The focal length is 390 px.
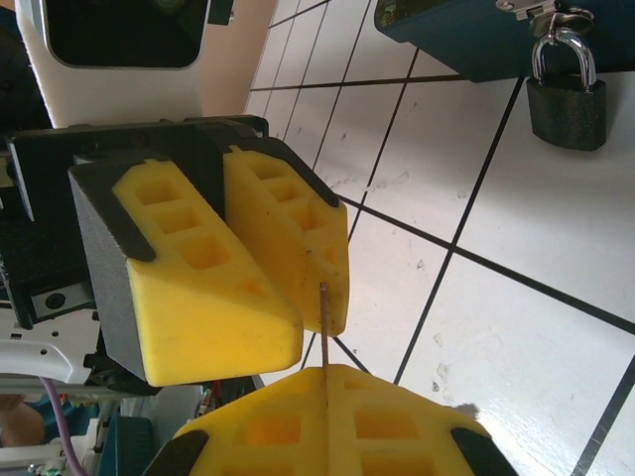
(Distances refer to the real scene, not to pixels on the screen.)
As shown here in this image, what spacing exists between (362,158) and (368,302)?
0.392 ft

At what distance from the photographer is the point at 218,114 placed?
26.32 inches

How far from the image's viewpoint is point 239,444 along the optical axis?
6.1 cm

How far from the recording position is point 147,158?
11.1 centimetres

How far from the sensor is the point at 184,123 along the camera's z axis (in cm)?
13.4

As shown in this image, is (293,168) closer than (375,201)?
Yes

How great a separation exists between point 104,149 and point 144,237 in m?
0.050

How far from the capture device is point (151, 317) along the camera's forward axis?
0.273 feet

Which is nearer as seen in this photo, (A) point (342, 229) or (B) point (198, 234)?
(B) point (198, 234)

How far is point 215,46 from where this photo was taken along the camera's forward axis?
639mm

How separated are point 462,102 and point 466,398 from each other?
0.171 meters

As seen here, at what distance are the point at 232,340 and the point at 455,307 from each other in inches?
6.28

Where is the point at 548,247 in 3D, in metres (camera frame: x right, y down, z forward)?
(0.105, 0.002, 0.177)

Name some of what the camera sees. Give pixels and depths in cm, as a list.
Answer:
- blue tin box (465, 39): 18.2 cm
- padlock (566, 108): 15.9 cm
- key (322, 322): 9.7 cm

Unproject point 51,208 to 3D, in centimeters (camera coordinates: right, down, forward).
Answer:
(-8.0, -1.0, 11.6)

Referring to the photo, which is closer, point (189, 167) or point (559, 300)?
point (189, 167)

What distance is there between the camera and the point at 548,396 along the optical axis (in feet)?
0.540

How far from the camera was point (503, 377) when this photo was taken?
7.20 inches
